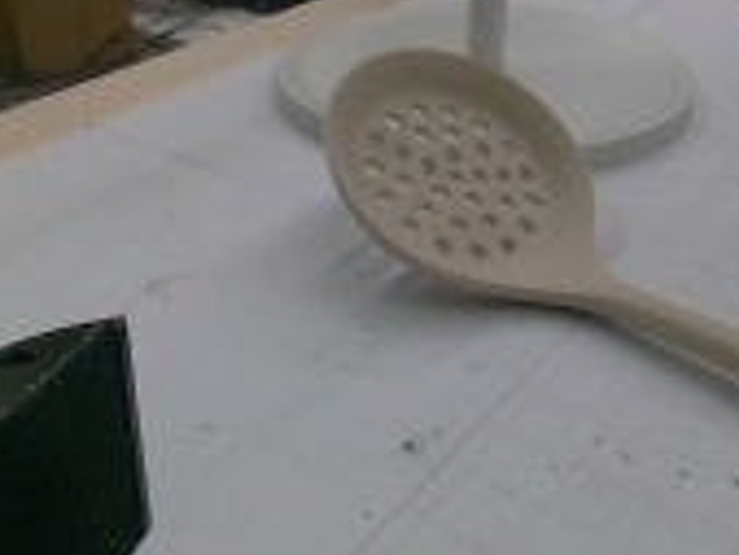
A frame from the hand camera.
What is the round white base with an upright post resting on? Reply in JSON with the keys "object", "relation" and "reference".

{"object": "round white base with a post", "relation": "on", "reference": "white, marked tabletop"}

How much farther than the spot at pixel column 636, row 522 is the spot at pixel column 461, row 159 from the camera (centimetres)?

11 centimetres

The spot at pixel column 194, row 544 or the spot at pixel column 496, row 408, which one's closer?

the spot at pixel column 194, row 544

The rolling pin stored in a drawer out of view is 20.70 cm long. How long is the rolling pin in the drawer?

The rolling pin is 20.70 cm long.

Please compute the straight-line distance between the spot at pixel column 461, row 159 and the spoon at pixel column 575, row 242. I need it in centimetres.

5 centimetres

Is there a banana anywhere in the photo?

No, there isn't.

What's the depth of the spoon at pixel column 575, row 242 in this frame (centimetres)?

34 centimetres

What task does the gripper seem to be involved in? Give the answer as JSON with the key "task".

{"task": "possibly approaching or handling a beige spoon with holes"}

